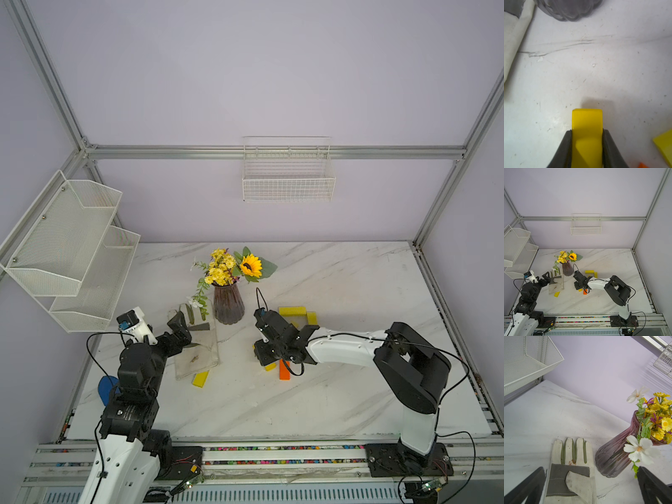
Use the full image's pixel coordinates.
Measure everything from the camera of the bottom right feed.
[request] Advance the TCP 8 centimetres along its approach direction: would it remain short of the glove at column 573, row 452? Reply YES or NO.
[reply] YES
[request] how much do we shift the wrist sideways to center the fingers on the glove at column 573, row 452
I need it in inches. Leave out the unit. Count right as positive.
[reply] -2.7
